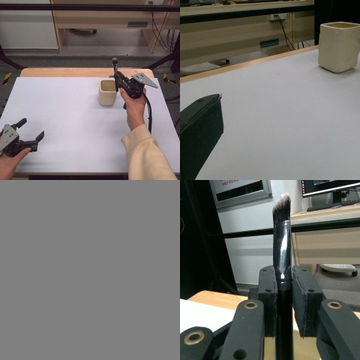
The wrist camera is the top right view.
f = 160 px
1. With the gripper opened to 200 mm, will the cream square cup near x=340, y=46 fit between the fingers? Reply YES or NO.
YES.
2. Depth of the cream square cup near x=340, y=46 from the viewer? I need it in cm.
36.7
